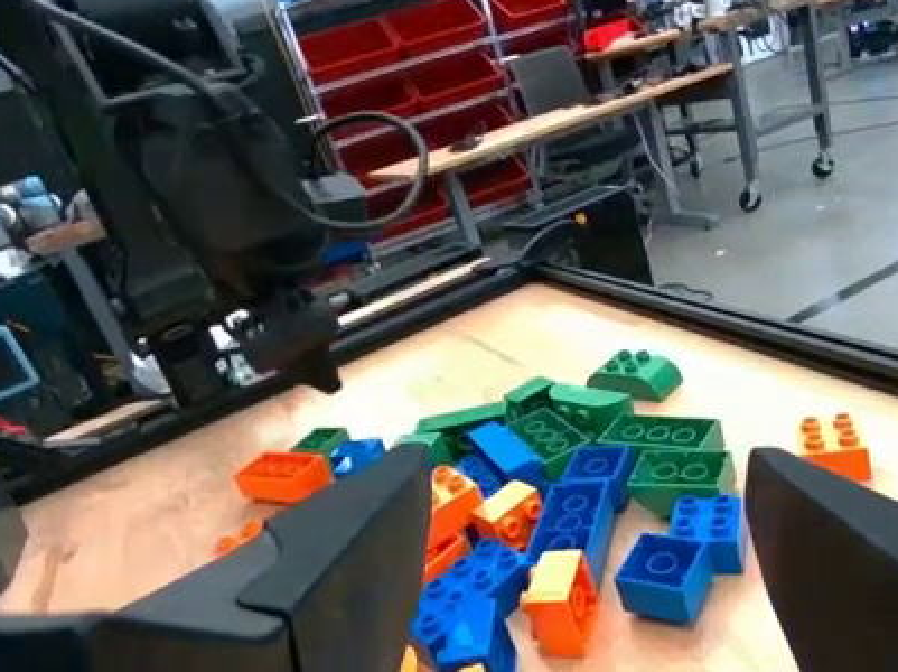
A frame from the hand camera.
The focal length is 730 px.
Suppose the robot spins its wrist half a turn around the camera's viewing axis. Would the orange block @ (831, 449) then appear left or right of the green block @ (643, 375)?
Left.

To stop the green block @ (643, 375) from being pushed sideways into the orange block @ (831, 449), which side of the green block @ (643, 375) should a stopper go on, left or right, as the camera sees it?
Right.

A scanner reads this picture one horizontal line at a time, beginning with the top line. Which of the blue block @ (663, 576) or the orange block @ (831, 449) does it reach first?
The orange block.

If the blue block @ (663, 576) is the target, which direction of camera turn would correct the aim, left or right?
Right.

